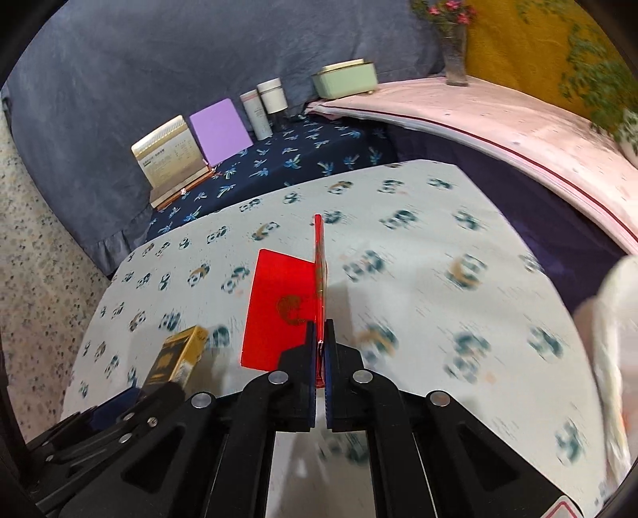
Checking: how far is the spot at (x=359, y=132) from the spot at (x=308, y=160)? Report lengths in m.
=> ~0.167 m
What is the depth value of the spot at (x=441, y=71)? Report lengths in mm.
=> ~764 mm
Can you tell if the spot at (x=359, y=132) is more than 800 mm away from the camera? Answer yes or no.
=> no
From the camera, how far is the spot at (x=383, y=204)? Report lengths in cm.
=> ~27.0 cm
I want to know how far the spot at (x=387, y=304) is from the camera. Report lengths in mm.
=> ~184 mm
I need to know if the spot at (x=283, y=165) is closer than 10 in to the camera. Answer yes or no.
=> no
